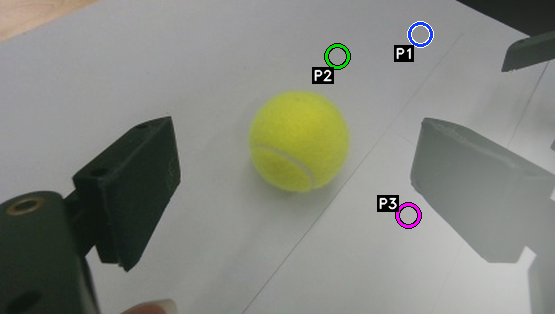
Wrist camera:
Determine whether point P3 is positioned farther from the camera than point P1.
No

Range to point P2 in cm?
28.9 cm

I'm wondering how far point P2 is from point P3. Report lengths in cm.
16.9 cm

